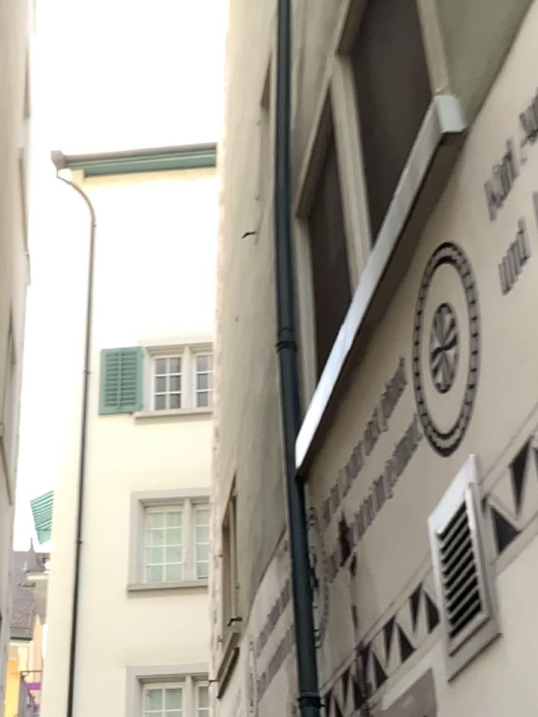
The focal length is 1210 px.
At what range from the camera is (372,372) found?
4934 millimetres

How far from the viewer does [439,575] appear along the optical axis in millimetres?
3891

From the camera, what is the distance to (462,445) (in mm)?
3783

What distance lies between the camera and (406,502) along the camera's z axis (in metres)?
4.40

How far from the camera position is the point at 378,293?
4.84m

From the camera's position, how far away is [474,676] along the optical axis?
12.0ft

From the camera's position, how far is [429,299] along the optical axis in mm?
4142
